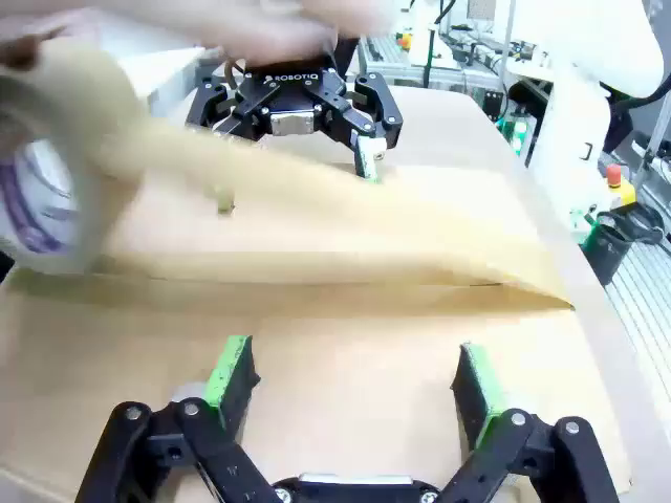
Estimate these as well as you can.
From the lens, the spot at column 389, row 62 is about 138.1 centimeters away.
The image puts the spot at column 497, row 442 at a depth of 8.3 centimeters.
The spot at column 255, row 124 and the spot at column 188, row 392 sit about 19.9 centimeters from each other.
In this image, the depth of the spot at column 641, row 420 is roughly 21.8 centimeters.
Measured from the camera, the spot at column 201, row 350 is 15.1 centimeters away.
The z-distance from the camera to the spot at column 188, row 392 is 10.3 centimeters.
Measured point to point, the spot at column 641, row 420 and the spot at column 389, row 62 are 148.1 centimeters apart.
